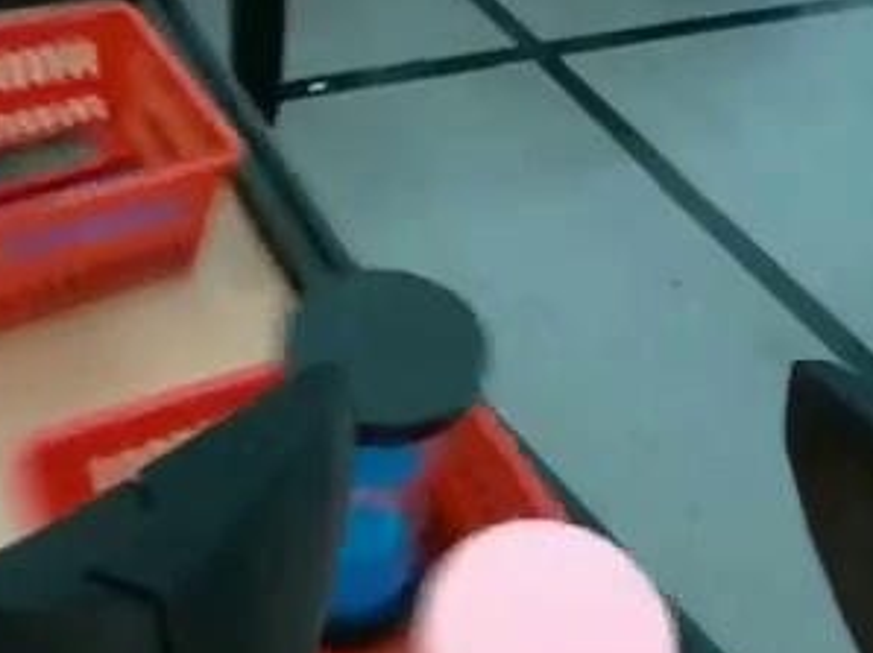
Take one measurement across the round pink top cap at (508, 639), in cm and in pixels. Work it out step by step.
True size: about 4.4 cm
Opposite edges: (414, 639), (675, 639)
Size in pixels = 675 - 414 = 261 px
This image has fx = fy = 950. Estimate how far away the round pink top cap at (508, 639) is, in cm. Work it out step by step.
Depth = focal length * true size / size in pixels = 950 * 4.4 / 261 = 16.0 cm
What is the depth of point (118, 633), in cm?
5.3
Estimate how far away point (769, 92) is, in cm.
216.4
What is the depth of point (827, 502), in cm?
9.5
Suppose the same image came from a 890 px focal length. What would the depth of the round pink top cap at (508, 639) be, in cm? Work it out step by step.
Depth = focal length * true size / size in pixels = 890 * 4.4 / 261 = 15.0 cm
